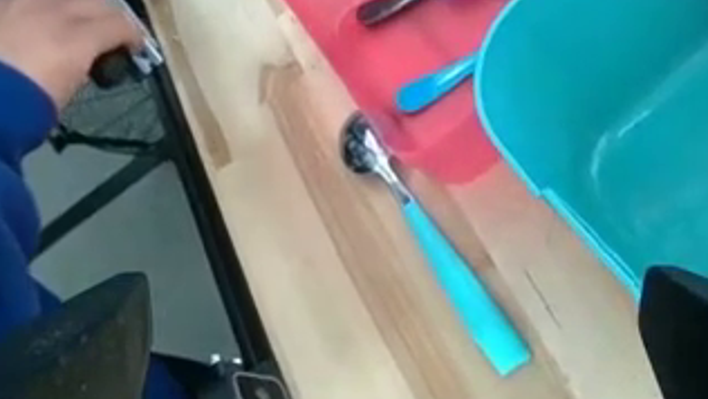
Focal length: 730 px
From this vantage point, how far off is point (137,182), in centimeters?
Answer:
I'd say 179 cm.
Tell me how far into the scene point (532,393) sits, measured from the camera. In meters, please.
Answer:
About 0.36 m.
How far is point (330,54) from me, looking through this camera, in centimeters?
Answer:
I'd say 48 cm.
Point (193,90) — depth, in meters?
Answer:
Estimated at 0.56 m.
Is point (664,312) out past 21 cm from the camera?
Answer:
Nope.
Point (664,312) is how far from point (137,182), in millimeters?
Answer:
Close to 1786 mm.
